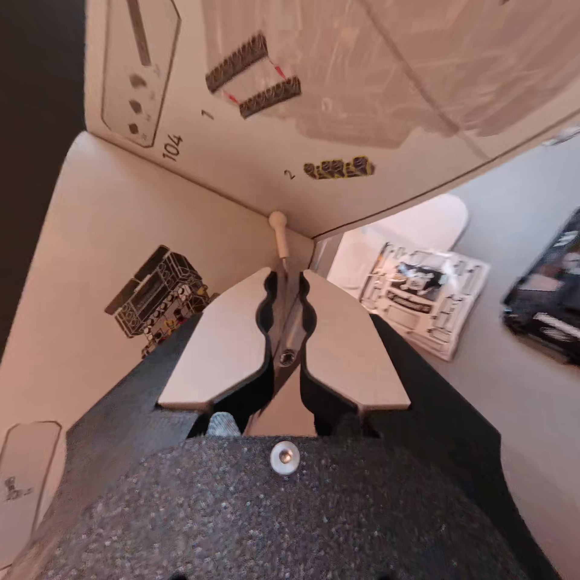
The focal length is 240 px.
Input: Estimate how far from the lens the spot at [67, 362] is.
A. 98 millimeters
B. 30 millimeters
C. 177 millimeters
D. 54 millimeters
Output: A
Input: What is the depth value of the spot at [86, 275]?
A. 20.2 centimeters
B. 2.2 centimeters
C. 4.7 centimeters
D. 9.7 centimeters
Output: D
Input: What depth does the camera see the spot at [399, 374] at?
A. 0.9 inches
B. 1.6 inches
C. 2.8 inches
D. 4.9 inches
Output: C
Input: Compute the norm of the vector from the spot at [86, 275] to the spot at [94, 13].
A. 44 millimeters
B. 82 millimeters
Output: B
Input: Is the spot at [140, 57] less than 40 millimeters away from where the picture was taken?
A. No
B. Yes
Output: A
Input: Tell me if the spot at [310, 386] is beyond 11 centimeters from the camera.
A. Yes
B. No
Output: B
